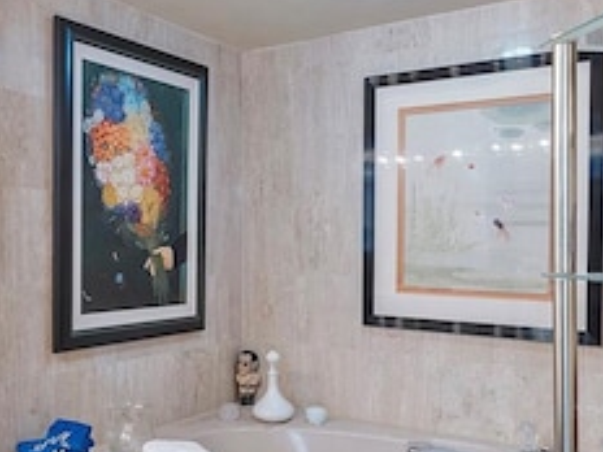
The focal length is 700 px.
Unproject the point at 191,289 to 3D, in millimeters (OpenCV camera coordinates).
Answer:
(-476, 271, 2890)

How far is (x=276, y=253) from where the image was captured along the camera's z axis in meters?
3.16

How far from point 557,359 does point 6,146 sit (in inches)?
68.6

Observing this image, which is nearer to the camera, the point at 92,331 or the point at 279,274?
the point at 92,331

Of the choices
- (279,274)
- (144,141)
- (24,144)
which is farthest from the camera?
(279,274)

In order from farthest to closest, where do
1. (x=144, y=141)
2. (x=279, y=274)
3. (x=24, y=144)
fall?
(x=279, y=274) > (x=144, y=141) > (x=24, y=144)

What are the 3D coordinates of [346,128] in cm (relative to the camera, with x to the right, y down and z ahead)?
(17, -40, 299)

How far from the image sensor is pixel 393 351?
2891 millimetres

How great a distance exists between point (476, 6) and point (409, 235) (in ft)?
2.92

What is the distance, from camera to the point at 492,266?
266 centimetres

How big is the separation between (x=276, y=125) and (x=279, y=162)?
164 mm

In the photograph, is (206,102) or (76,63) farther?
(206,102)

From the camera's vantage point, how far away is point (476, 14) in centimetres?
274

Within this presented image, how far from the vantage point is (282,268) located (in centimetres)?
314

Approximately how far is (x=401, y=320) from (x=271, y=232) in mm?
716

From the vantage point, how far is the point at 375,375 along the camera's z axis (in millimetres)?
2924

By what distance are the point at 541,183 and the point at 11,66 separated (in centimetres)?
185

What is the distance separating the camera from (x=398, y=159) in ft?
9.39

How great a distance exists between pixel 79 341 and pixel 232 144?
4.00ft

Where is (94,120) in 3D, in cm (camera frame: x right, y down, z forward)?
(-75, -37, 245)

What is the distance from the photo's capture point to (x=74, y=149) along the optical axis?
93.4 inches

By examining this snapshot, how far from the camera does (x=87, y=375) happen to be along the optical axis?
242 cm

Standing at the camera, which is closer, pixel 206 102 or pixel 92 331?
pixel 92 331
